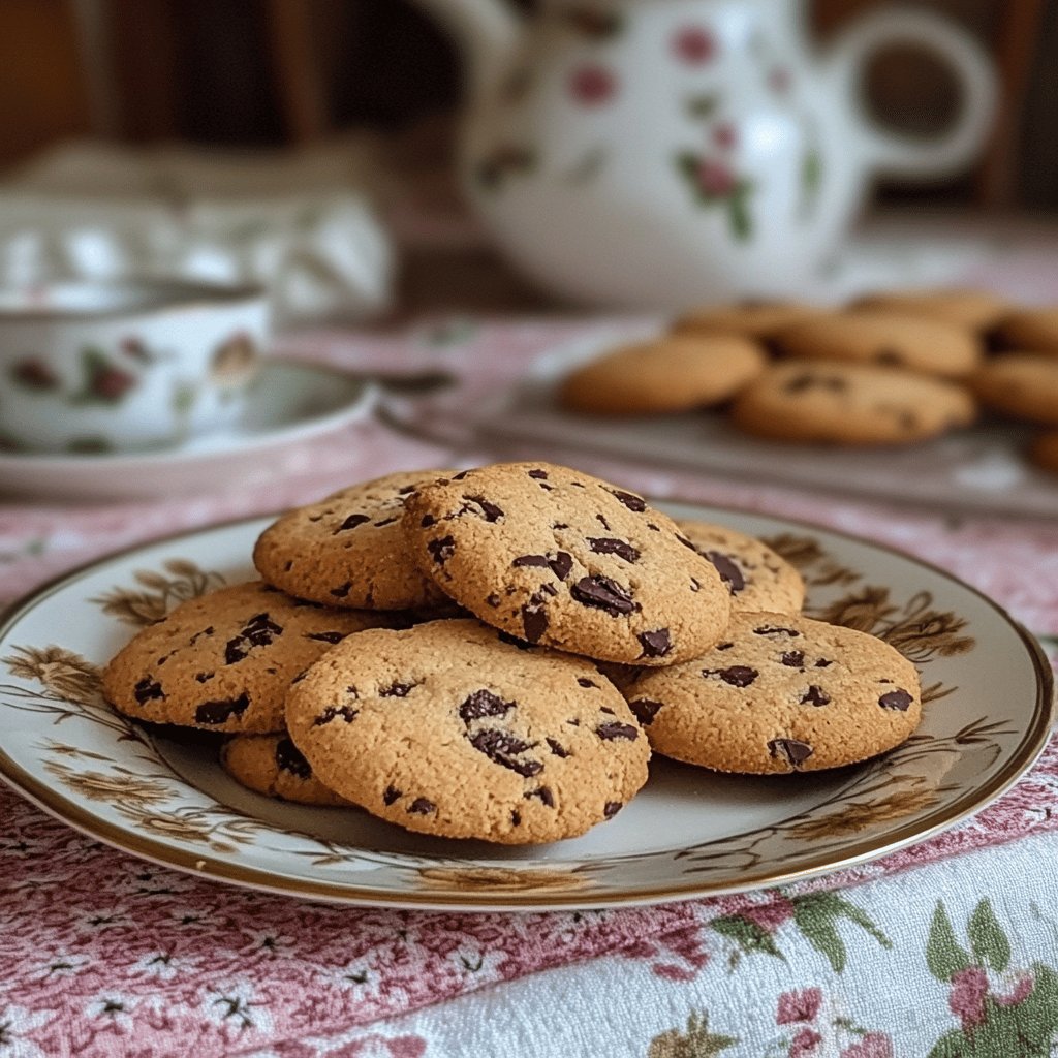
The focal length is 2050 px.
Question: how long the cookie on plate seen at (468, 735) is? In m, please. Return JSON.
Answer: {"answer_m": 0.072}

Question: Would you mind estimating how wide the teapot handle seen at (961, 66) is? In m, please. Return JSON.
Answer: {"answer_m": 0.070}

Question: Which of the chocolate chip seen at (504, 750) and the stack of cookie seen at (510, 653) is the physically bigger object? Return JSON.
Answer: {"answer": "stack of cookie"}

Question: How far is the stack of cookie seen at (510, 653) from where the picture was taken? In m, please. Return JSON.
Answer: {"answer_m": 0.423}

Question: Say which is nearer to the lens: the teapot handle seen at (961, 66) or the cookie on plate seen at (468, 735). Return JSON.
Answer: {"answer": "cookie on plate"}

Question: Let me know the depth of the chocolate chip seen at (504, 750). In m, please. Return JSON.
Answer: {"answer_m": 0.399}

